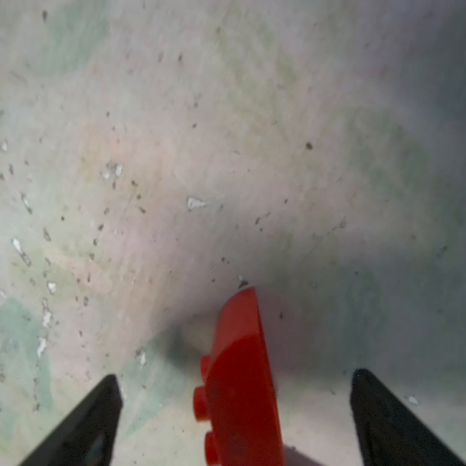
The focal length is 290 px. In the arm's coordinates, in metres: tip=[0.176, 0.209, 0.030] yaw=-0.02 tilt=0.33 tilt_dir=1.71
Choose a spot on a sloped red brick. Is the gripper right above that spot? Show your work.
Sloped red brick: at (241, 397)
Spot straight below the gripper: (230, 382)
Gap right in the picture ≈ 0.004 m
Gap up in the picture ≈ 0.004 m
Picture right, in the arm's axes = (cos(yaw), sin(yaw)) = (cos(-0.02), sin(-0.02)) = (1.000, -0.020)
Picture up, in the arm's axes = (-sin(yaw), cos(yaw)) = (0.020, 1.000)
Move = gap right × picture right + gap up × picture up = 0.004 × (1.000, -0.020) + 0.004 × (0.020, 1.000) = (0.004, 0.004) m
New position = tip + move = (0.176, 0.209) + (0.004, 0.004) = (0.180, 0.213) m
Length of the move = √(0.004² + 0.004²) = 0.006 m
Lined up (within 0.02 m)? 0.006 < 0.02, so yes
